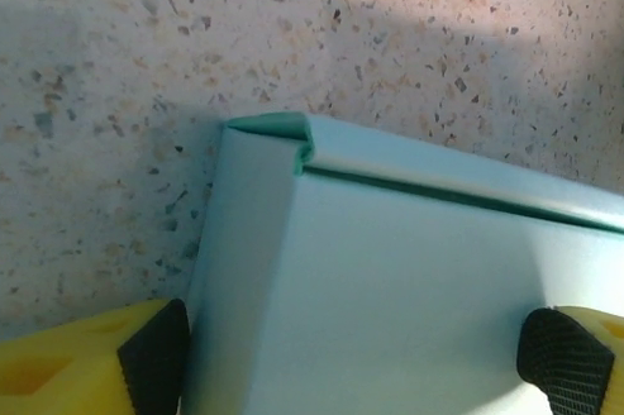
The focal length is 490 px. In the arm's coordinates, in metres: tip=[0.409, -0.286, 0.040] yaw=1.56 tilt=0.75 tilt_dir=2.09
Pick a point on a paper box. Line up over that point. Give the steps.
Paper box: pixel (374, 267)
Spot straight below the gripper: (364, 328)
Offset right in the image ≈ -0.009 m (measured parallel to the ground, though from here the point appears right of the landing spot)
Offset up in the image ≈ 0.019 m
Image right, in the arm's axes = (cos(yaw), sin(yaw)) = (cos(1.56), sin(1.56)) = (0.011, 1.000)
Image up, in the arm's axes = (-sin(yaw), cos(yaw)) = (-1.000, 0.011)
Move = offset right · image right + offset up · image up = -0.009 · (0.011, 1.000) + 0.019 · (-1.000, 0.011) = (-0.019, -0.009) m
Goal = tip + move = (0.409, -0.286) + (-0.019, -0.009) = (0.390, -0.295) m
Distance to move = √((-0.019)² + (-0.009)²) = 0.021 m
Lined up already (within 0.02 m)? 0.021 ≥ 0.02, so no
